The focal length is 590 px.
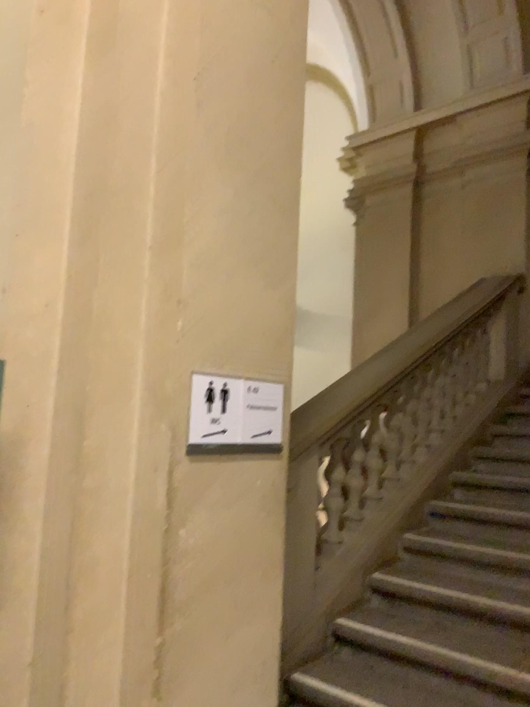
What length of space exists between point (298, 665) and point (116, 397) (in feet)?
5.29

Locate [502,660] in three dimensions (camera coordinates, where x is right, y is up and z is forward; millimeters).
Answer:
(958, -1251, 2402)

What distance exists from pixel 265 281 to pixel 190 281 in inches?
13.3

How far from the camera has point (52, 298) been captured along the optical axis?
1.77 meters

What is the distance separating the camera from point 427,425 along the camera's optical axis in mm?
4023

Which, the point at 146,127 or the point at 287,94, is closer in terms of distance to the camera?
the point at 146,127

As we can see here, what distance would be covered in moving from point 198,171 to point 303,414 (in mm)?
1526

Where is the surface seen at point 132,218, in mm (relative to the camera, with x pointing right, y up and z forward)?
(-406, 405, 1800)

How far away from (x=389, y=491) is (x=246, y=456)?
187 cm

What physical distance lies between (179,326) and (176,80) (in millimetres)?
778

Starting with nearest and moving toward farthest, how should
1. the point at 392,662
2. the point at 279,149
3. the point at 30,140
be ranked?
1. the point at 30,140
2. the point at 279,149
3. the point at 392,662

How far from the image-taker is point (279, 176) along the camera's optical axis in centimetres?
209

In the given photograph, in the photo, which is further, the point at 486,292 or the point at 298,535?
the point at 486,292

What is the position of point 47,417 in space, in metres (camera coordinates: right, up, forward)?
(-0.64, -0.19, 1.74)

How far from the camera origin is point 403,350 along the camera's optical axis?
12.5 feet

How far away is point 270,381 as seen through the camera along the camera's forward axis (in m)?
2.01

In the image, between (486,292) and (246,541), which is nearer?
(246,541)

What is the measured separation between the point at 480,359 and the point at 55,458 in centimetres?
372

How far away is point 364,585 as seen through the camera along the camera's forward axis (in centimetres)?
302

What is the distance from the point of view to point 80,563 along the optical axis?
161cm

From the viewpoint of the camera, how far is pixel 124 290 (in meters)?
1.77

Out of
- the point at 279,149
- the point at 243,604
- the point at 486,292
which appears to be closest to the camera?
the point at 243,604

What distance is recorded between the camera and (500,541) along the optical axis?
3.08 meters
